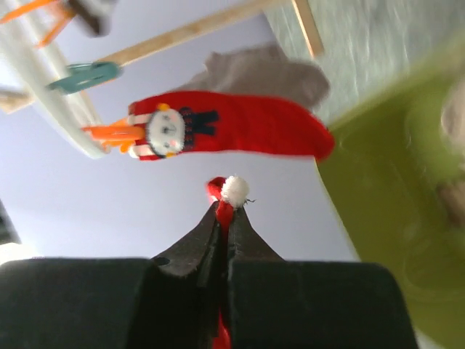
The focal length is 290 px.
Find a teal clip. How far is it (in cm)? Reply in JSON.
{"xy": [88, 75], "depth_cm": 24.3}
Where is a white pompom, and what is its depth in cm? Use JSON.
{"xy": [235, 190], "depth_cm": 12.9}
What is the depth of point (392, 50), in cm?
41.0
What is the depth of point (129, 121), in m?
0.31
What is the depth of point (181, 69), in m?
0.82
